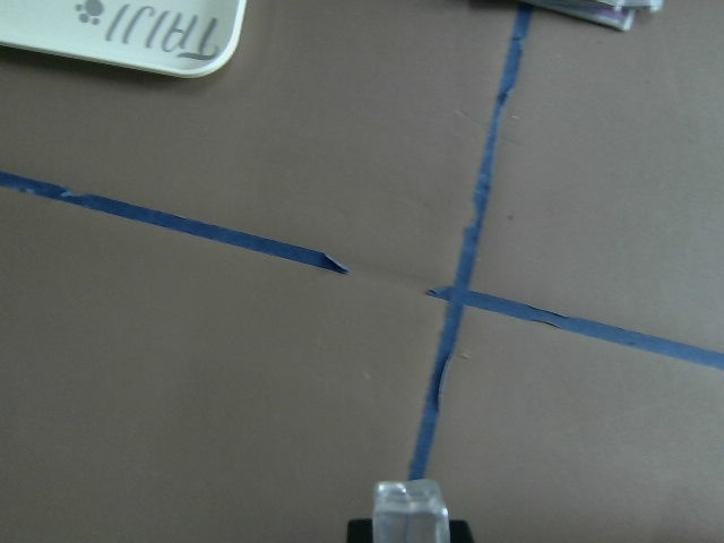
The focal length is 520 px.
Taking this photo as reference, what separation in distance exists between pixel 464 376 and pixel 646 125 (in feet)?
0.663

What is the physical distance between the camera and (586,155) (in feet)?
1.117

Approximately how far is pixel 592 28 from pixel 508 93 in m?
0.071

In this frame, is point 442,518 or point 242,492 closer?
point 442,518

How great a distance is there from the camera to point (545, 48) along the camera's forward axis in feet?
1.138

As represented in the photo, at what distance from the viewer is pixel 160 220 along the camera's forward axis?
0.348 metres

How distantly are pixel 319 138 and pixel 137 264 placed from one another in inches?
5.76

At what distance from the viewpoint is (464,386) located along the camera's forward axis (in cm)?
33.2

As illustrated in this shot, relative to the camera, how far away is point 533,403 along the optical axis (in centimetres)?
33.0

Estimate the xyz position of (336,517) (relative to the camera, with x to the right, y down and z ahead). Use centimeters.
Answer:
(-1.7, 15.6, 32.9)

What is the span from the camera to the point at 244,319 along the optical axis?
13.40 inches

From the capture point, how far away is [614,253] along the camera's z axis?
335 millimetres

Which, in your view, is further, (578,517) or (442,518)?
(578,517)

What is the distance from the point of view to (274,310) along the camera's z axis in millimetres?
340

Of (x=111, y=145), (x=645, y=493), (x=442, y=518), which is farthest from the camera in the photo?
(x=111, y=145)

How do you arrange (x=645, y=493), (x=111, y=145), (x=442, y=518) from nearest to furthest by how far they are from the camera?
1. (x=442, y=518)
2. (x=645, y=493)
3. (x=111, y=145)

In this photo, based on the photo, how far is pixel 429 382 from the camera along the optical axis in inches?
13.12

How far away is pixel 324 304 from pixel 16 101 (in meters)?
0.254

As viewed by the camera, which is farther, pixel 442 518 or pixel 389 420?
pixel 389 420

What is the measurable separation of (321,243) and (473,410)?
0.472 ft

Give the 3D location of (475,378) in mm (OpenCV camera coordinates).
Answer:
(71, 69, 332)

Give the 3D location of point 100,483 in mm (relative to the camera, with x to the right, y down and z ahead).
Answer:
(-169, 138, 336)

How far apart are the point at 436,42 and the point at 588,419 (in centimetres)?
26.4
